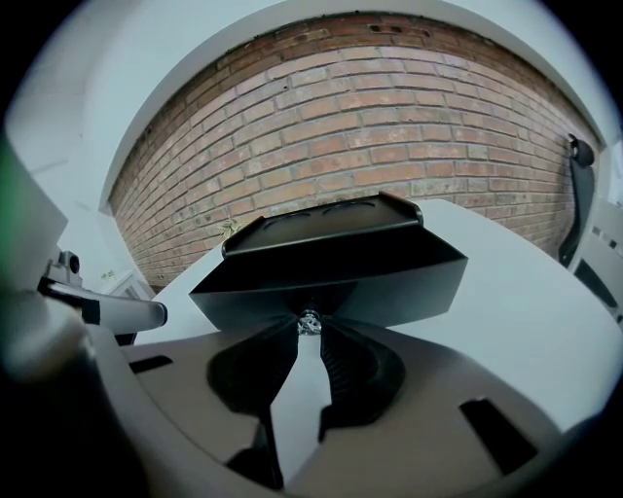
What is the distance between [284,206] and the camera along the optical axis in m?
0.492

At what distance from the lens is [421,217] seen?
0.135 meters

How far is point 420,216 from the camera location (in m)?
0.135

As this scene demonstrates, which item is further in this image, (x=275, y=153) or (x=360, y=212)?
(x=275, y=153)

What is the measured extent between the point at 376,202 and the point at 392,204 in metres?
0.030

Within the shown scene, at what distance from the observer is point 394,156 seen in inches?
14.33

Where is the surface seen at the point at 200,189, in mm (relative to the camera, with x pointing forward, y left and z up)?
(503, 473, 240)

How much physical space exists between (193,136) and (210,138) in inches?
4.10

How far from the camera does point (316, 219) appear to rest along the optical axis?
0.190 m

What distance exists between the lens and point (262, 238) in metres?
0.185

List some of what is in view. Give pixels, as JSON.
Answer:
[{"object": "small silver knob", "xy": [309, 324]}]

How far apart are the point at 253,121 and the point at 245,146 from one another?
0.088 m

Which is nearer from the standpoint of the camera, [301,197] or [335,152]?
[335,152]

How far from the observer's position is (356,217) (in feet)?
0.536

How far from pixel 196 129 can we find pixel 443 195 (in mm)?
937

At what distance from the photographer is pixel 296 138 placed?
1.265 feet

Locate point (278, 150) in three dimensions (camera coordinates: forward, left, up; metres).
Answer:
(0.408, 0.107, 0.304)

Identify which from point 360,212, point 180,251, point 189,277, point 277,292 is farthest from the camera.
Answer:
point 180,251
